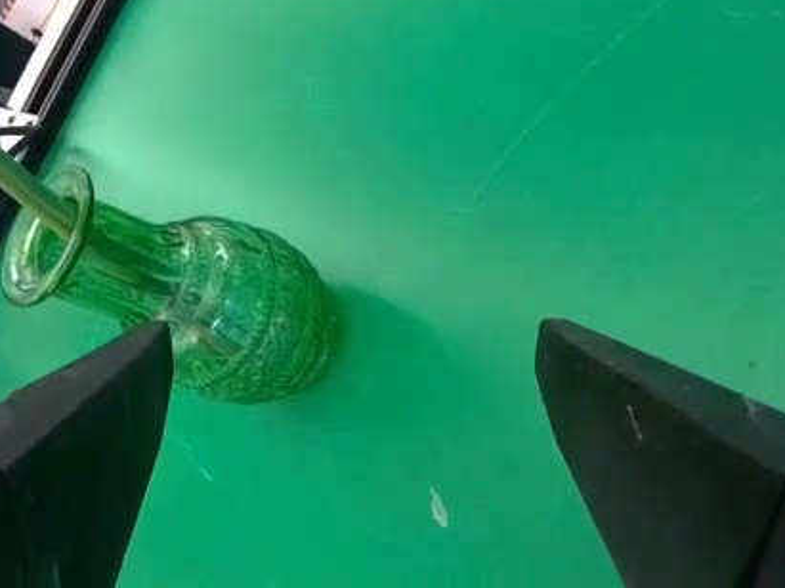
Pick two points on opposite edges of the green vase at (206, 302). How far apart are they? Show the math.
Physical span ≈ 13.0 cm
Edges: (10, 237), (331, 344)
Span in pixels = sqrt((331 - 10)^2 + (344 - 237)^2) = 338 px
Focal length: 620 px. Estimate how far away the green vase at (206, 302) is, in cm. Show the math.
Distance = focal length * physical span / span in pixels = 620 * 13.0 / 338 = 23.8 cm
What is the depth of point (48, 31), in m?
0.689
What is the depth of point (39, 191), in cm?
19.2
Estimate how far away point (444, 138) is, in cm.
27.9
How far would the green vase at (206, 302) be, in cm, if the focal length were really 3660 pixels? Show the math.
Distance = focal length * physical span / span in pixels = 3660 * 13.0 / 338 = 140.8 cm
